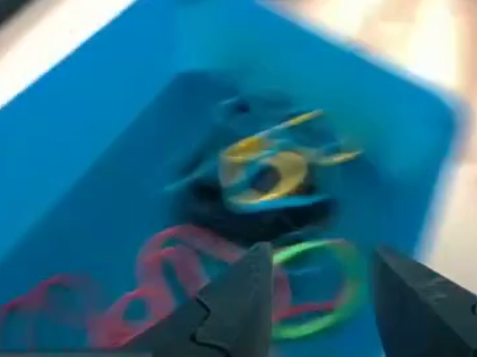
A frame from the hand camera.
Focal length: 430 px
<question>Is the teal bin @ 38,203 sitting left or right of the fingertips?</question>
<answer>Left</answer>
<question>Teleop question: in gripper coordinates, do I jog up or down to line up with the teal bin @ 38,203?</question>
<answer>Down</answer>
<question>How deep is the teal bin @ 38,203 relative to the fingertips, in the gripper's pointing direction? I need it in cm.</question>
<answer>~10.8 cm</answer>
